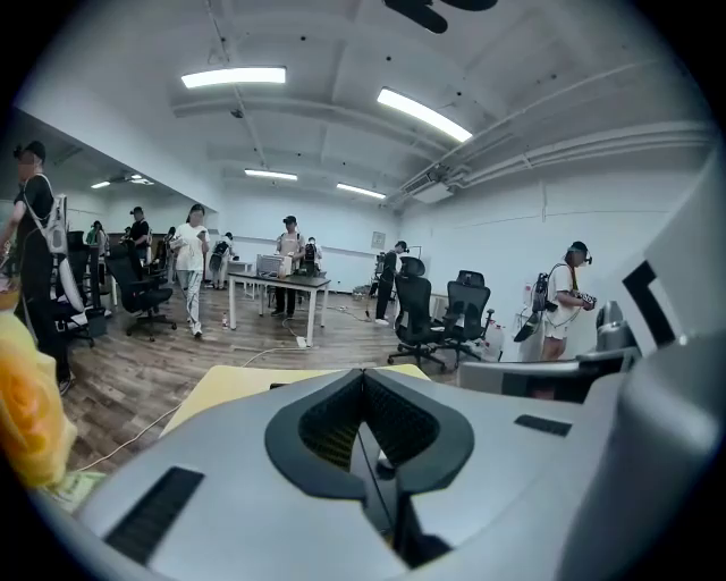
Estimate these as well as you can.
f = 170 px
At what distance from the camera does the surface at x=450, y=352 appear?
About 2177 mm.
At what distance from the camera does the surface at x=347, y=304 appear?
About 4262 mm.
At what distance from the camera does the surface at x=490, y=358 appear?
About 1956 mm.
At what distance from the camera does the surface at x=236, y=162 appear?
About 2915 mm.
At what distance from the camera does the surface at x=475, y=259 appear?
About 2795 mm.
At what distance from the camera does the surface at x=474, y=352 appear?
About 2067 mm.
